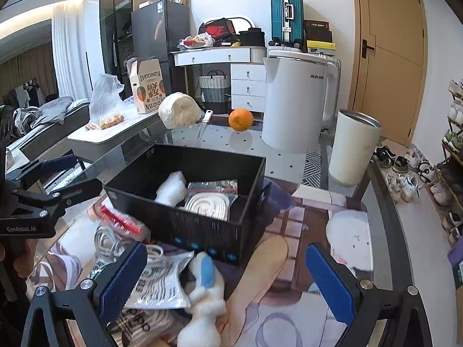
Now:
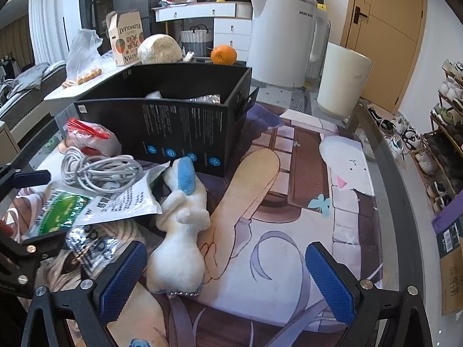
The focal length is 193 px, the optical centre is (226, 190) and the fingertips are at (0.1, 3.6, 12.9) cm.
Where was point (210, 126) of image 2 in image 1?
[227, 235]
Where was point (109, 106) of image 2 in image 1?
[139, 202]
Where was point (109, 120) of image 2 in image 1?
[138, 211]
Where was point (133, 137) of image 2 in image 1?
[161, 225]
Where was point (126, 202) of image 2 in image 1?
[160, 293]
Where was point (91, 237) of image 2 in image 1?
[132, 314]
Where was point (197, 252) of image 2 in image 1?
[215, 329]
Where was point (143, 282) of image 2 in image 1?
out of view
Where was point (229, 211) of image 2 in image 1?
[241, 298]
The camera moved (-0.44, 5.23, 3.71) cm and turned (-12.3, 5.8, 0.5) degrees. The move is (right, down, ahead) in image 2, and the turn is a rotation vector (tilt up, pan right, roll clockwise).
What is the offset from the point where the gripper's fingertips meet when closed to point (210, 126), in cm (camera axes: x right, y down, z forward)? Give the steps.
In image 1: (227, 235)
Lens distortion: small
Without the rotation = (227, 235) rotated by (12.3, -5.8, -0.5) degrees = (208, 193)
Parallax in y = 193 - 126 = 67 px
Pixels from centre = 193 - 190 = 3 px
Depth = (focal length · move down - pixels from centre · move ahead) / parallax = (193 · 5.23 - 3 · 3.71) / 67 = (1009.39 - 11.13) / 67 = 998.26 / 67 = 14.9 cm
Right of the camera ≈ -1.3 cm
Down from the camera ≈ -5.1 cm
From the fingertips = (right, down, depth) - fingertips = (-1.3, -5.1, 14.9) - (0.1, 3.6, 12.9) = (-1.4, -8.7, 2.0) cm
Is that point where the fingertips would close? no
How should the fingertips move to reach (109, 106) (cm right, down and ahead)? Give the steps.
In image 1: (139, 202)
Lens distortion: too large to triangulate
Depth ≈ 14.3 cm
Right of the camera ≈ -11.0 cm
Down from the camera ≈ -7.9 cm
From the fingertips = (right, down, depth) - fingertips = (-11.0, -7.9, 14.3) - (0.1, 3.6, 12.9) = (-11.1, -11.5, 1.4) cm
Is that point where the fingertips would close? no
